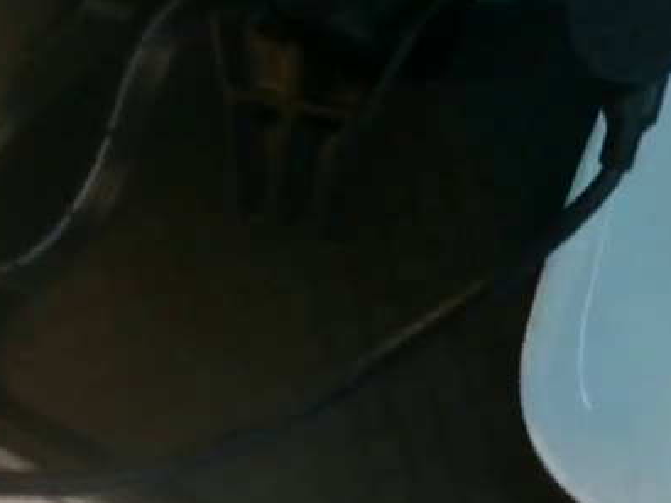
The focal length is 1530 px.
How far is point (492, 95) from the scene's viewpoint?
40.8 centimetres

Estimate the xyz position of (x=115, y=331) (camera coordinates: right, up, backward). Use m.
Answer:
(-0.056, -0.020, -0.410)

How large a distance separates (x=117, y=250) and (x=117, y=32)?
0.06 meters

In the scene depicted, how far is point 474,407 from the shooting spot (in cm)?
38.9

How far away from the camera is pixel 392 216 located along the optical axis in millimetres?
405

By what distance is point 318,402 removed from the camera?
1.291ft

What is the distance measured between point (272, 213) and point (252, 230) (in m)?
0.08

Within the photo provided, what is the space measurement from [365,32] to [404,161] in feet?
0.32

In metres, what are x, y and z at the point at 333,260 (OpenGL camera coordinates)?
(0.000, -0.002, -0.405)

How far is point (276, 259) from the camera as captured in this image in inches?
16.06

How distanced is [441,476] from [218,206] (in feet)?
0.31

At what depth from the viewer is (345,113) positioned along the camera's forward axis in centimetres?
32.4

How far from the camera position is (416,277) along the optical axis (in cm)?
40.0

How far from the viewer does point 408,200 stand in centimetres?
40.5

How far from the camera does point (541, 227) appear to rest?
394mm

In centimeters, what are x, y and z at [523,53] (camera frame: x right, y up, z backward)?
(5.0, 5.4, -40.9)

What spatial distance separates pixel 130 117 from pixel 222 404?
0.08 meters

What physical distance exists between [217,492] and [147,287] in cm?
5.7
